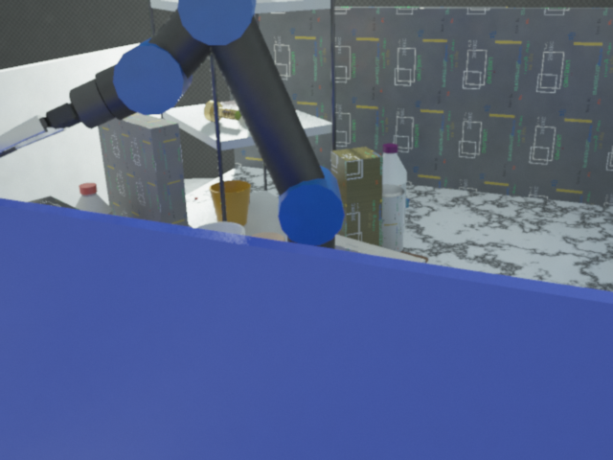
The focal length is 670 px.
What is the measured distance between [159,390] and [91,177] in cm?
106.4

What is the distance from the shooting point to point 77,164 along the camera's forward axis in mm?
1621

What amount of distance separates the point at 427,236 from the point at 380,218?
216 mm

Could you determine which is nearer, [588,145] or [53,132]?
[53,132]

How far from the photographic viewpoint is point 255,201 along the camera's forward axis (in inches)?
59.28

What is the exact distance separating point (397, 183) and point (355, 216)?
0.200 meters

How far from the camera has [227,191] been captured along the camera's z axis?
139.6 cm

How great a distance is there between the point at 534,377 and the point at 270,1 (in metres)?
0.810

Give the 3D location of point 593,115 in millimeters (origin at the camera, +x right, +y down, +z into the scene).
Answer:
(606, -242, 1415)

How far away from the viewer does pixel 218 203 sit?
1334mm

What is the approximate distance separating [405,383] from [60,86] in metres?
1.243

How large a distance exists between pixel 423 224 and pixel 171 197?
53.2 centimetres

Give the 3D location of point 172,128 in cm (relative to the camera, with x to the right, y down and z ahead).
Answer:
(-22.6, -17.1, 113.2)

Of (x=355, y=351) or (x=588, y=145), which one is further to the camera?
(x=588, y=145)

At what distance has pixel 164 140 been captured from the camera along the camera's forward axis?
3.697 ft

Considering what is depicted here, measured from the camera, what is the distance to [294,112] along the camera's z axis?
34.83 inches

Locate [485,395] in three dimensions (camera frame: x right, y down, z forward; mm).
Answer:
(149, 138, 560)

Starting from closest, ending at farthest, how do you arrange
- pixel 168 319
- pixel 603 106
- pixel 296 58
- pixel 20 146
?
pixel 168 319 → pixel 20 146 → pixel 603 106 → pixel 296 58

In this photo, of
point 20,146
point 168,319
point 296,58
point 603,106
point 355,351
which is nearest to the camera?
point 355,351

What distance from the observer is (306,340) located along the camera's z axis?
0.618 m

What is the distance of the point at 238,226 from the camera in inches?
44.33

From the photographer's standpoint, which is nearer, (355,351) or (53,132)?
(355,351)

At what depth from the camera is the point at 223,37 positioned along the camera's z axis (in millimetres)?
811
